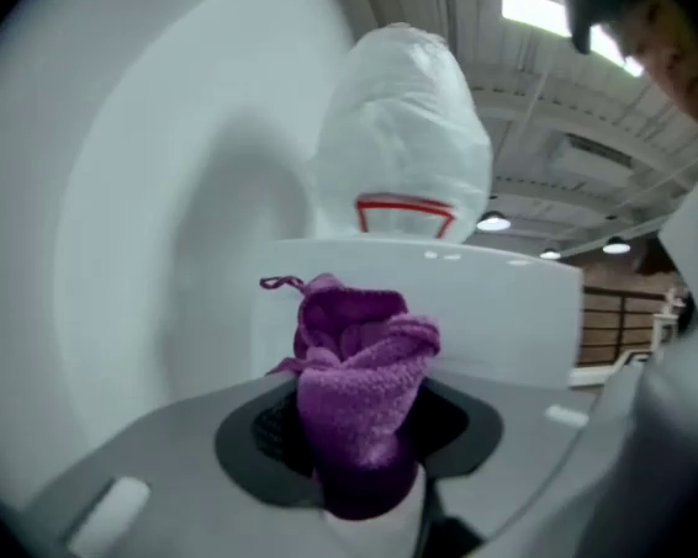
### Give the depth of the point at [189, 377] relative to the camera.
20 cm.

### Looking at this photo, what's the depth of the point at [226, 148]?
Somewhere near 23 cm.

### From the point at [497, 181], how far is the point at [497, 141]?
About 107 cm apart.

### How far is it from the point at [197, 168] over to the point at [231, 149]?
Straight line: 7 cm.

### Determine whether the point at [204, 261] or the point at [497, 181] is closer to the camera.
The point at [204, 261], by the look of it.

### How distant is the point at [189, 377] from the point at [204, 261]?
18 cm or so.

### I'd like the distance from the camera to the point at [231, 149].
About 24 cm from the camera.

